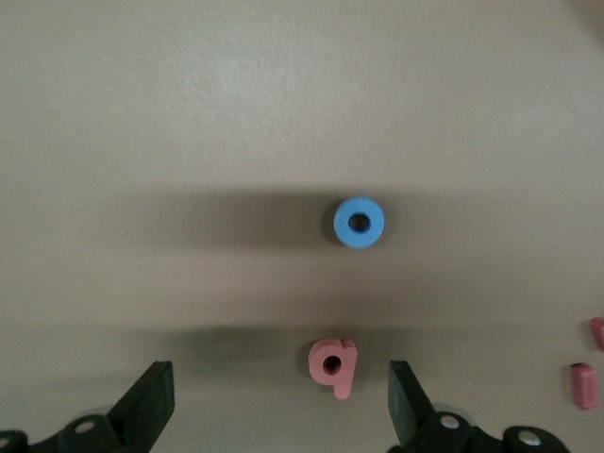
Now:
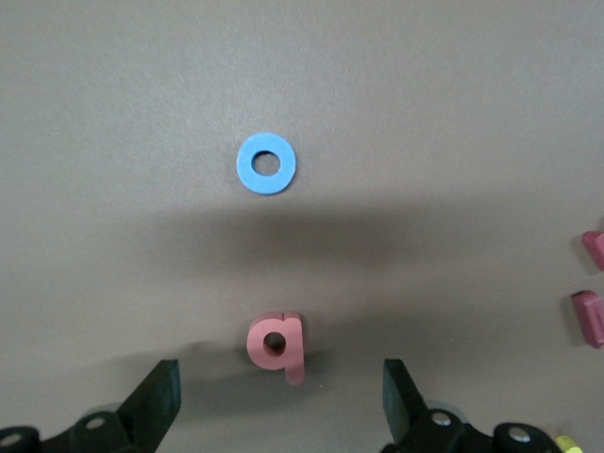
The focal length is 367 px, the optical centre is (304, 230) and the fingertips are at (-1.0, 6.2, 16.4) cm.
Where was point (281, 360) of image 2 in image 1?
[334, 378]
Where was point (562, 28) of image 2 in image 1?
out of view
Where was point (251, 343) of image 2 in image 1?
[313, 361]
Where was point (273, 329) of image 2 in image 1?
[333, 354]
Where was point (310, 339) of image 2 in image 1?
[358, 364]
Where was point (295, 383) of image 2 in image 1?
[341, 398]
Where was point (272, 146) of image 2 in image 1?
[368, 211]
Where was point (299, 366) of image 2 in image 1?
[347, 386]
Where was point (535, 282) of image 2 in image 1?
[546, 350]
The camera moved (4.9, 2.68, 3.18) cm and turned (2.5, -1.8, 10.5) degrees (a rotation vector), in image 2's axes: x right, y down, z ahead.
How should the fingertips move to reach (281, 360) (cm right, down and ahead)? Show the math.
In image 1: (334, 378)
Lens distortion: small
With the camera's turn undone = (334, 378) rotated by (-2.5, 1.8, -10.5) degrees = (375, 388)
Disparity in x = 375 − 281 = 94 px
Pixels from centre = 375 − 304 = 71 px
Depth = (focal length × move right − pixels from centre × move ahead) / disparity = (367 × 4.9 − 71 × 3.18) / 94 = (1798.3 − 225.78) / 94 = 1572.52 / 94 = 16.7 cm
Right of the camera = (x − centre x) × depth / focal length = (281 − 304) × 16.7 / 367 = -1.0 cm
Down from the camera = (y − centre y) × depth / focal length = (360 − 230) × 16.7 / 367 = 5.9 cm
Offset = (right, down, depth) − fingertips = (-1.0, 5.9, 16.7) − (-1.0, 6.2, 16.4) = (0.0, -0.3, 0.3) cm
Is that point where the fingertips would close? yes
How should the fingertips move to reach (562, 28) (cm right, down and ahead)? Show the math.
In image 1: out of view, so can't triangulate
Estimated depth ≈ 15.6 cm
Right of the camera ≈ 11.1 cm
Down from the camera ≈ -8.7 cm
Offset = (right, down, depth) − fingertips = (11.1, -8.7, 15.6) − (-1.0, 6.2, 16.4) = (12.1, -14.9, -0.8) cm
Is that point where the fingertips would close? no
